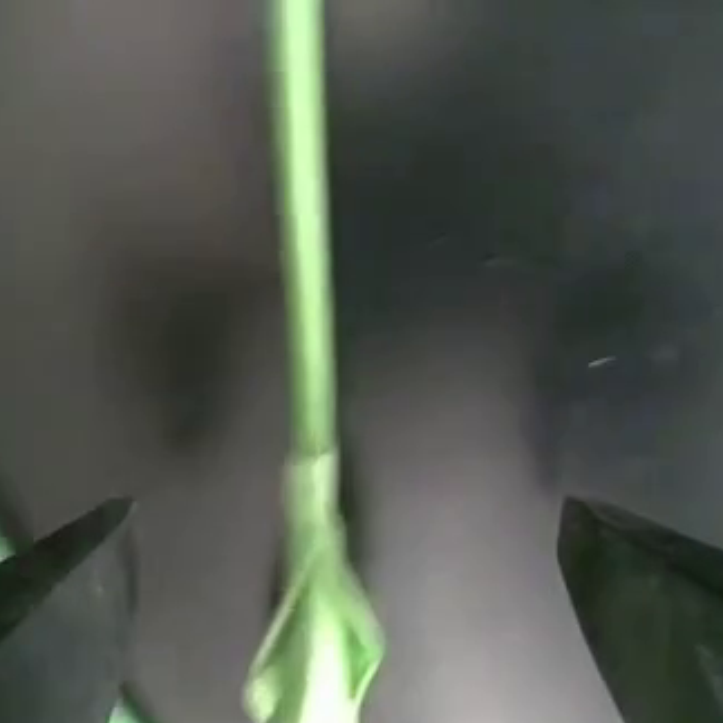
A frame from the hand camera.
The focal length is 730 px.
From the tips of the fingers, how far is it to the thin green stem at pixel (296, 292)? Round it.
~4 centimeters.
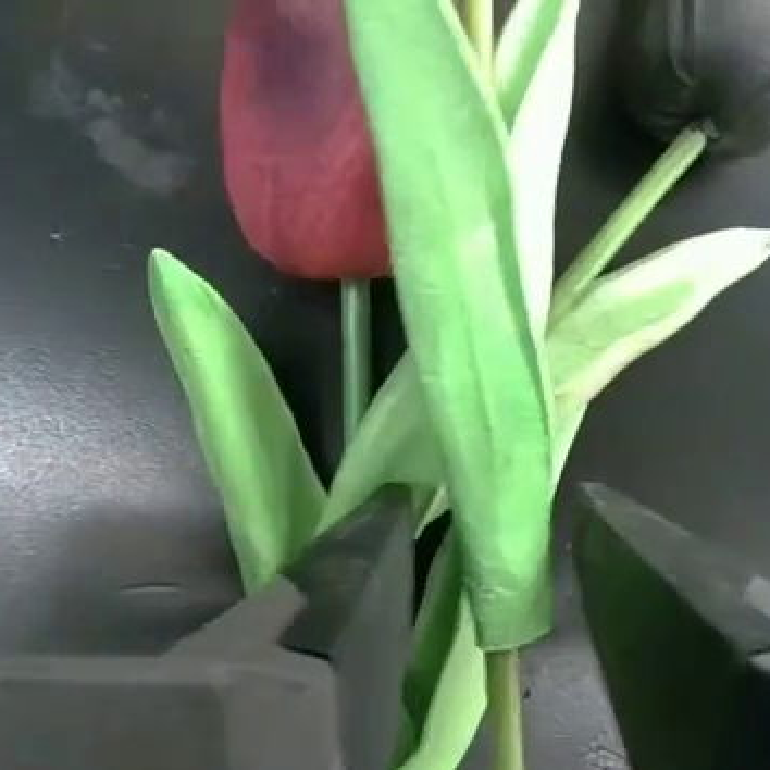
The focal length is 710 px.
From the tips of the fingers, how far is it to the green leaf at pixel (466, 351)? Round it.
~3 centimeters.
